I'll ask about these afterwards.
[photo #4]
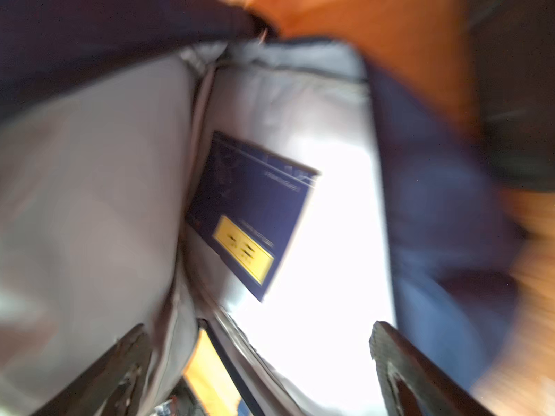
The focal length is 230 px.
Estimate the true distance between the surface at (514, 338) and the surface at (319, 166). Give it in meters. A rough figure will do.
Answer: Roughly 0.16 m in a straight line.
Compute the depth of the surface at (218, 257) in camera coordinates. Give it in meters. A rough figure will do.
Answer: Approximately 0.26 m.
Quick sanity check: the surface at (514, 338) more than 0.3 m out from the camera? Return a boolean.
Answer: False
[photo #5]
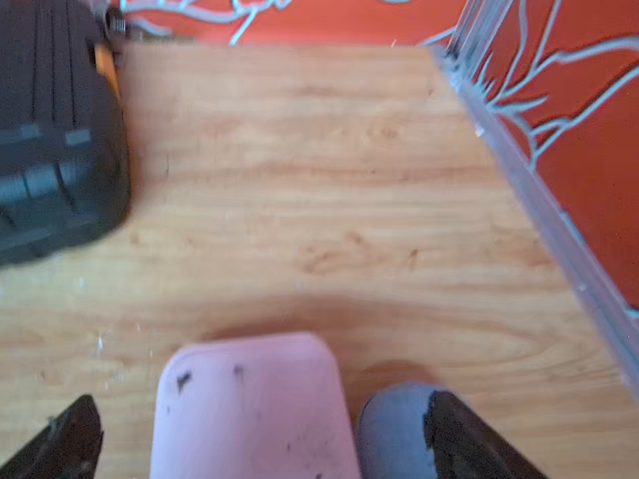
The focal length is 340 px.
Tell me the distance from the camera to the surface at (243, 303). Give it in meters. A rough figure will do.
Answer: About 0.22 m.
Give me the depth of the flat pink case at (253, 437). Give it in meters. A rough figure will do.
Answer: 0.16 m, roughly.
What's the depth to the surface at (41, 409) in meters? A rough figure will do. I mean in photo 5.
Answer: Estimated at 0.17 m.
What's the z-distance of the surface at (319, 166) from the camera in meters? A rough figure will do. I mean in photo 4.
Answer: 0.18 m from the camera.
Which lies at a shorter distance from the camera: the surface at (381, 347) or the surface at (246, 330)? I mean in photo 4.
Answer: The surface at (381, 347) is closer to the camera.
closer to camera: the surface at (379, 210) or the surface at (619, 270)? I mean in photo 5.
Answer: The closer one is the surface at (379, 210).
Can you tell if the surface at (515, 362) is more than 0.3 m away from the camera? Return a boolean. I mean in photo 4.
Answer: False
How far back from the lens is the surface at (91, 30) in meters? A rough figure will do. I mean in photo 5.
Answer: About 0.25 m from the camera.
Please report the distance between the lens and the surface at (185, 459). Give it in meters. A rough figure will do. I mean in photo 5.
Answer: Around 0.15 m.
